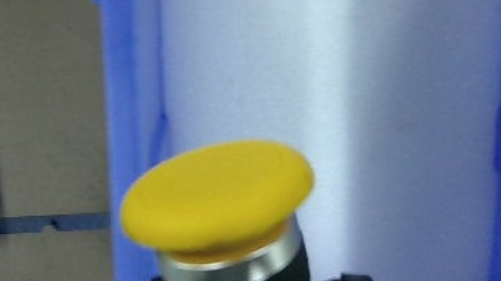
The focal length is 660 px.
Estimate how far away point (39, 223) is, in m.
0.38
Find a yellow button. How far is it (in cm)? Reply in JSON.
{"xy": [216, 202], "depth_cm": 13.6}
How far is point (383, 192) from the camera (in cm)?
34.8
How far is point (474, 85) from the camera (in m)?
0.34
